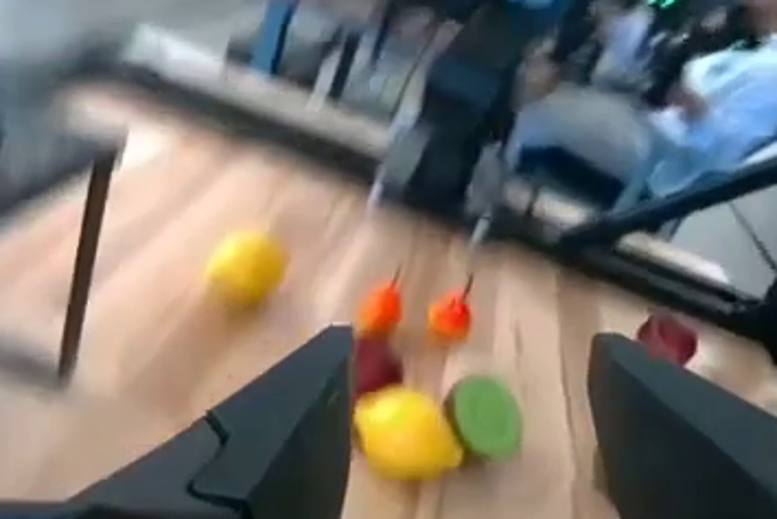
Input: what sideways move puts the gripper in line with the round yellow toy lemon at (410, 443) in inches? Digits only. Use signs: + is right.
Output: -0.4
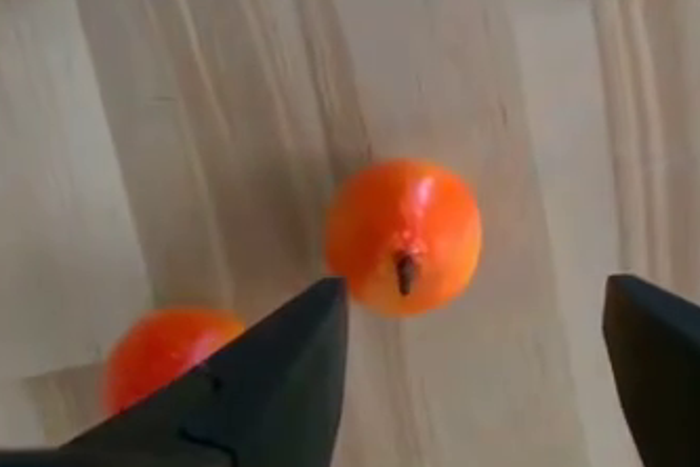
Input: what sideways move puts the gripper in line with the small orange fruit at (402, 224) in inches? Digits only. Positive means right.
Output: -0.6
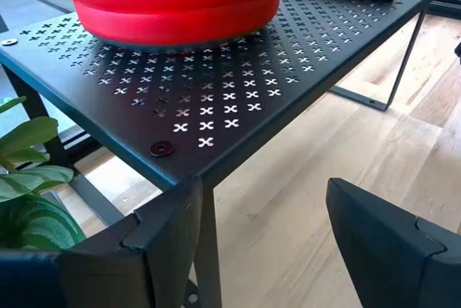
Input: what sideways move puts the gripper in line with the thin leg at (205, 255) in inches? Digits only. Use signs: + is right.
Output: -1.0
